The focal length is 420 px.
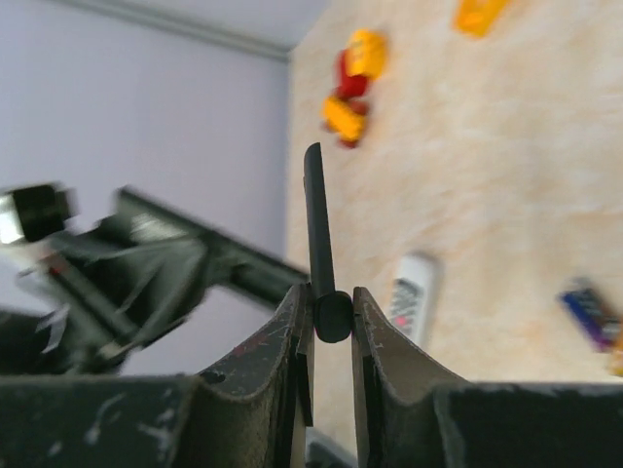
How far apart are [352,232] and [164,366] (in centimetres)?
43.7

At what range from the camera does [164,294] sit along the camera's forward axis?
287 millimetres

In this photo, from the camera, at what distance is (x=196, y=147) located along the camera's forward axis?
836 millimetres

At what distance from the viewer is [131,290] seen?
0.295 metres

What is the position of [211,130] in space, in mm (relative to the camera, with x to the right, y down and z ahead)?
(-195, -205, 852)

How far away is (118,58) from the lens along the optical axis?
0.803 meters

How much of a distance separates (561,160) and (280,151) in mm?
668

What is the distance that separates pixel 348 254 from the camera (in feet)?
1.913

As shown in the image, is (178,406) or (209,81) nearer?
(178,406)

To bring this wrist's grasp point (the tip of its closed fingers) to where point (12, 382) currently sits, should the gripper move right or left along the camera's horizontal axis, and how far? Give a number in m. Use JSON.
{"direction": "left", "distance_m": 0.032}

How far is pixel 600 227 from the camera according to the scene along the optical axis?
0.261 metres

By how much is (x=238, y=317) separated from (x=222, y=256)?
573 millimetres

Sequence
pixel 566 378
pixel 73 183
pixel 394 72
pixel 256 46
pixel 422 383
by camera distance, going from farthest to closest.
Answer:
1. pixel 256 46
2. pixel 73 183
3. pixel 394 72
4. pixel 566 378
5. pixel 422 383

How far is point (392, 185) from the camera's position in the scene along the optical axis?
49.3cm

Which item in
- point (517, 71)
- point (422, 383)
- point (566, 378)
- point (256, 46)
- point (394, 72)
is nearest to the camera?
point (422, 383)

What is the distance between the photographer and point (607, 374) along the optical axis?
24.9 centimetres

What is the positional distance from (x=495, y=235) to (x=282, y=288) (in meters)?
0.194

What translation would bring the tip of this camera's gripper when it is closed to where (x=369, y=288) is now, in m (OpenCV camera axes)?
(0.066, 0.046, 0.377)

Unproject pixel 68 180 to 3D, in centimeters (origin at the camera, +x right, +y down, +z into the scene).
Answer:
(-41.1, -9.0, 74.6)

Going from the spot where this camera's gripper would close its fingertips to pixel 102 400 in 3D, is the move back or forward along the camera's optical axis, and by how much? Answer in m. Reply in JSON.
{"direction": "back", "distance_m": 0.115}

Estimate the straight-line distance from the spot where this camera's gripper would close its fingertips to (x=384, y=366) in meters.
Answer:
0.070

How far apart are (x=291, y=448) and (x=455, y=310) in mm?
342

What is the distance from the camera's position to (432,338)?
0.408 m

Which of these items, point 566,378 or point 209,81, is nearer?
point 566,378

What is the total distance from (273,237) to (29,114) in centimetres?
46.3

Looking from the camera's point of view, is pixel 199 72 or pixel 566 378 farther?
pixel 199 72

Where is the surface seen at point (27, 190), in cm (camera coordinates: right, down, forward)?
(-20.6, -3.2, 32.1)
